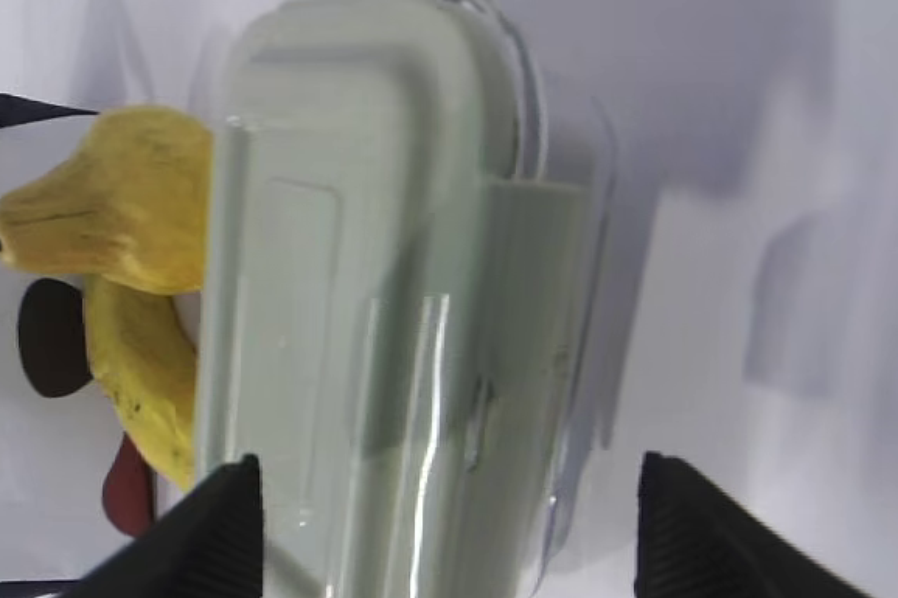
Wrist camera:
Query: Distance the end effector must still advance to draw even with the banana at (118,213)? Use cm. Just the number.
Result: 15.6
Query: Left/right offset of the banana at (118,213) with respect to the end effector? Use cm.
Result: left: 10.7
